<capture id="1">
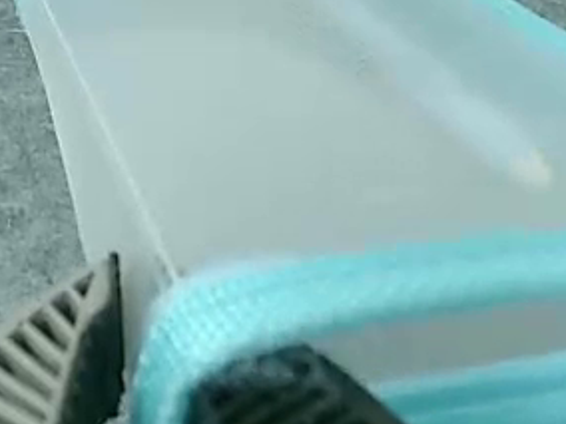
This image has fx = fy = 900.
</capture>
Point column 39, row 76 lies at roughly 0.247m from the camera.
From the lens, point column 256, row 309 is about 0.105m away.
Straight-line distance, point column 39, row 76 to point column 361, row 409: 0.176m.
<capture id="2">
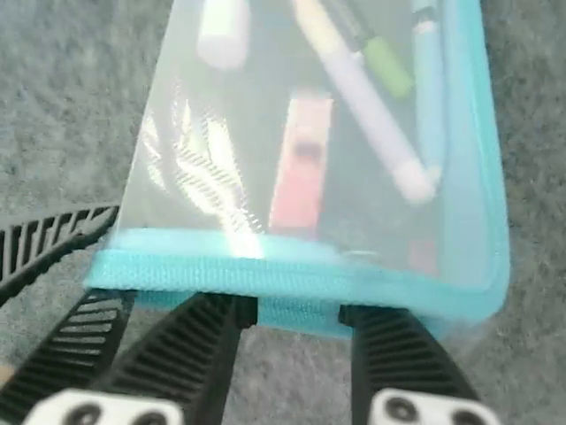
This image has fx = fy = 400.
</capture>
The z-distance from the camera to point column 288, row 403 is 0.245m.
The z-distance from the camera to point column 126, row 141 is 0.211m.
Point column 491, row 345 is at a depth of 0.238m.
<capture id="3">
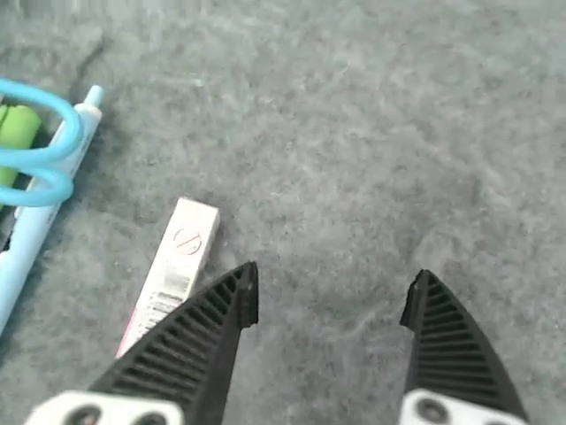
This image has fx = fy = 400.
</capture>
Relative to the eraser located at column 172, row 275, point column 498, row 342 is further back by 0.024m.
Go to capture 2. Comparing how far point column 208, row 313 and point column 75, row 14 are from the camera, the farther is point column 75, row 14.
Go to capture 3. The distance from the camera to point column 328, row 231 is 0.165m.
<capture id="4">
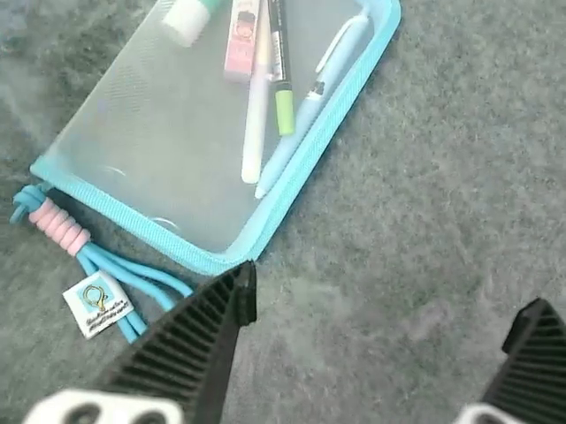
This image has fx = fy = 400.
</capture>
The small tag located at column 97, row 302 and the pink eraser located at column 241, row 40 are 0.176m apart.
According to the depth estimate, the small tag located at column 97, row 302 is 0.225m from the camera.
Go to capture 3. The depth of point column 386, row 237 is 0.167m.
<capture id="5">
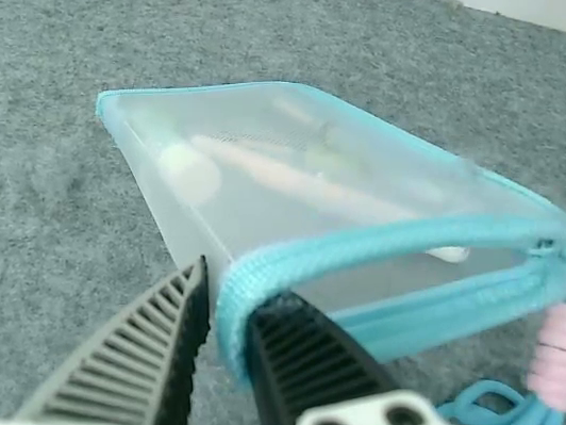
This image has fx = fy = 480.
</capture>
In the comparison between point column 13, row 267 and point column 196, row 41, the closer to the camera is point column 13, row 267.
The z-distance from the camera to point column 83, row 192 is 0.234m.
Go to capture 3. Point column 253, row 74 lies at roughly 0.180m from the camera.
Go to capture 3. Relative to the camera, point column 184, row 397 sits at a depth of 0.079m.
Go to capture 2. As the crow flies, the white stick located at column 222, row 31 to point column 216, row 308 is 0.136m.
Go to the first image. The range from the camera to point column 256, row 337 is 0.105m.
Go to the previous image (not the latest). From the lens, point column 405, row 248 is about 0.259m away.
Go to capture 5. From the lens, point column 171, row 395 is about 0.088m away.
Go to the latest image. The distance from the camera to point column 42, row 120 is 0.252m.
